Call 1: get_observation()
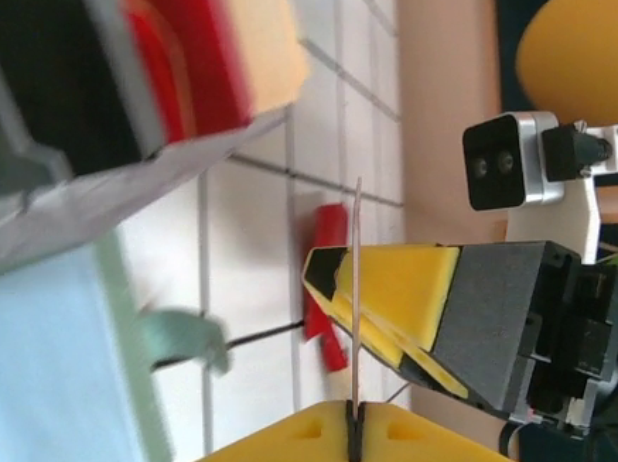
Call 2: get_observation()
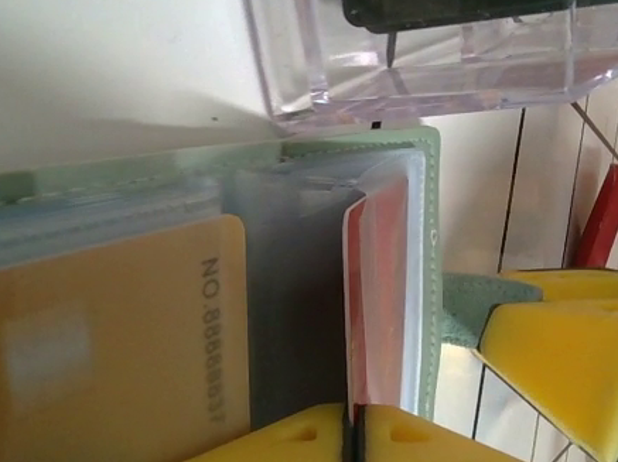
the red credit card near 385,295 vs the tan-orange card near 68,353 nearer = tan-orange card
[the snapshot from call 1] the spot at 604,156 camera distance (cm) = 22.5
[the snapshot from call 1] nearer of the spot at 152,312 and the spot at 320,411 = spot at 320,411
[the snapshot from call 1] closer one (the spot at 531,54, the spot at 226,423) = spot at 226,423
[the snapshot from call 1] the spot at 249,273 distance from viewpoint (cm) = 31.8
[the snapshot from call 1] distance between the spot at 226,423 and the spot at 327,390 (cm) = 13.6
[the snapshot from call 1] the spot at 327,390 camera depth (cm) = 41.2
